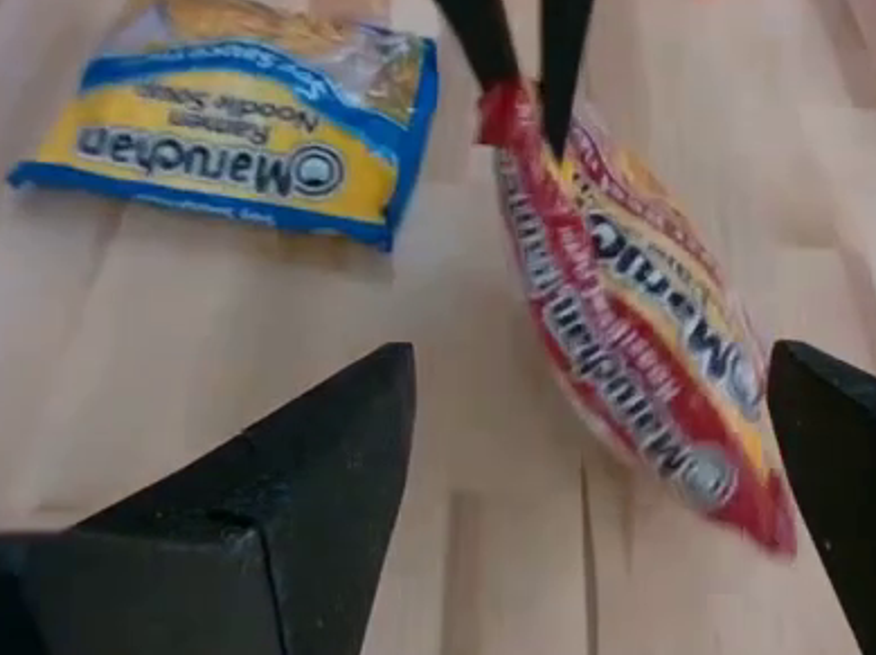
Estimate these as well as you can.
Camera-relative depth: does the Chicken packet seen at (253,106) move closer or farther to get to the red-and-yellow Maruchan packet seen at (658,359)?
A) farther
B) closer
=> B) closer
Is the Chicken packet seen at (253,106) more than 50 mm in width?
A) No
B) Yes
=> B) Yes
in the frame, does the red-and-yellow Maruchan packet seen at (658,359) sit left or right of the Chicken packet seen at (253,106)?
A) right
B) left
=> A) right
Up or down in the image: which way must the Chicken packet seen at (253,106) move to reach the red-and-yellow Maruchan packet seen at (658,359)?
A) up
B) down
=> B) down
